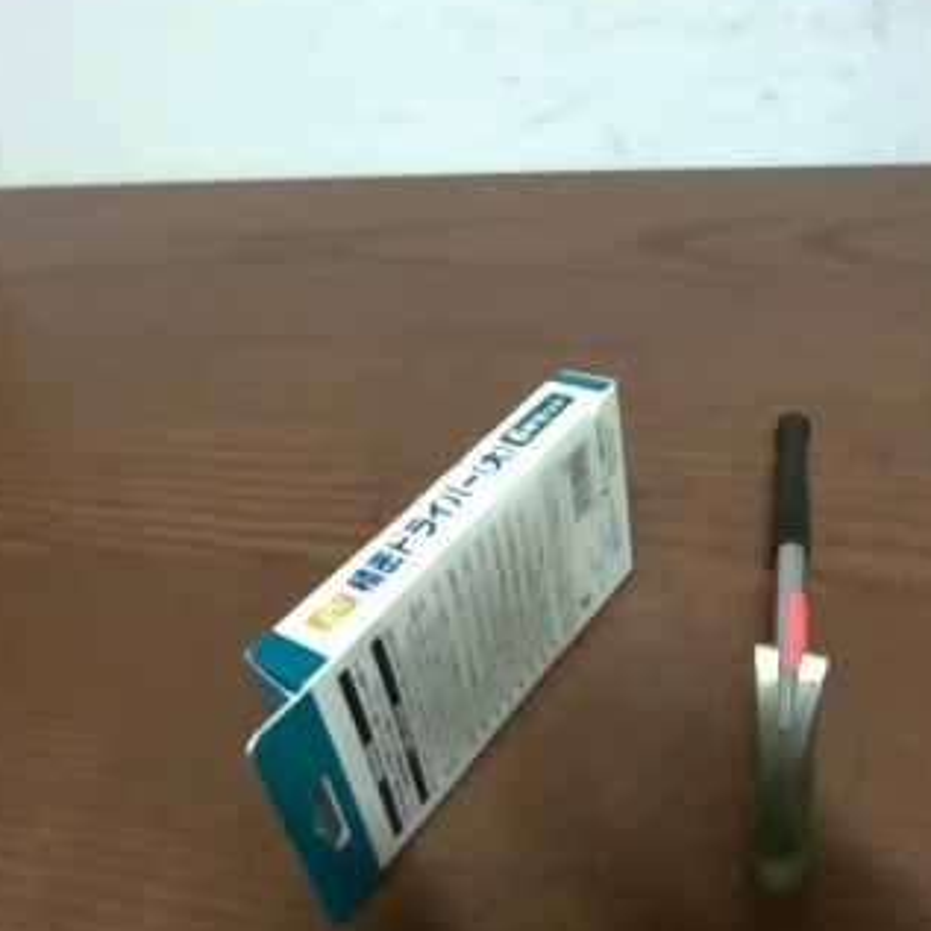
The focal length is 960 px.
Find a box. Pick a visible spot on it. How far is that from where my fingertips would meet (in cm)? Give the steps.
Where the fingertips would meet: at (494, 779), depth ≈ 9.5 cm
Box: at (400, 662), depth ≈ 23.0 cm
Ahead = object depth - fingertip depth = 23.0 - 9.5 = 13.5 cm
Right of the fingertips ≈ -2.4 cm
Down from the fingertips ≈ 1.9 cm
Distance = √(ahead² + right² + down²) = √(13.5² + (-2.4)² + 1.9²) = 13.8 cm
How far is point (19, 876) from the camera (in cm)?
26.1
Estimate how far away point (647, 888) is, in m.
0.243
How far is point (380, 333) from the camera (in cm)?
47.2
